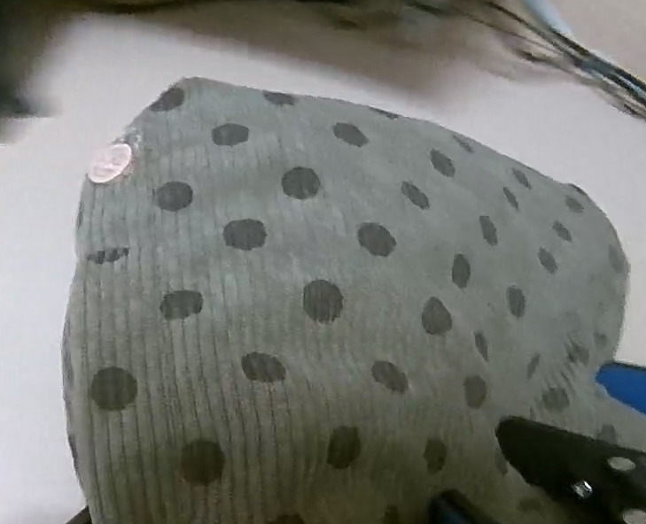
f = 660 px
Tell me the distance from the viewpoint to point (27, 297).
about 195 millimeters
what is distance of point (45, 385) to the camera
about 177 millimeters
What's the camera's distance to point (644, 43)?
about 468 millimeters
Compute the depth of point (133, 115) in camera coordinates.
about 275 millimeters
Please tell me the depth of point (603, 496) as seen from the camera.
about 137 millimeters
